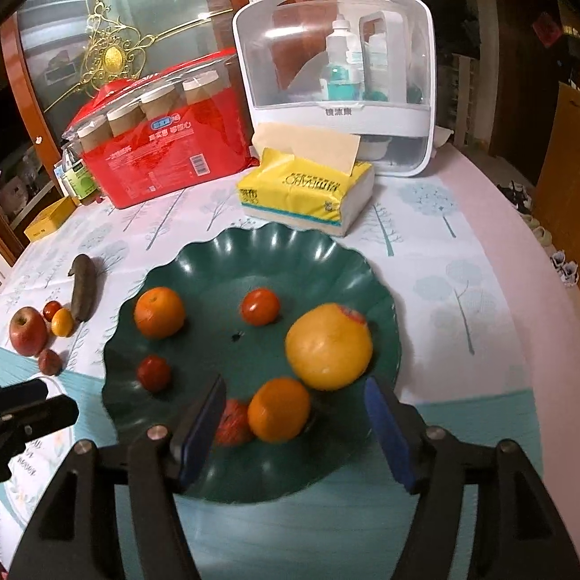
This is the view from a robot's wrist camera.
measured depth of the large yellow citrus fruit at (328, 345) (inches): 5.8
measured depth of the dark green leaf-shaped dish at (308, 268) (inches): 9.4
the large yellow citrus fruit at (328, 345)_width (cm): 5.0
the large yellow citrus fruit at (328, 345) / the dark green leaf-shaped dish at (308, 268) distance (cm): 10.6
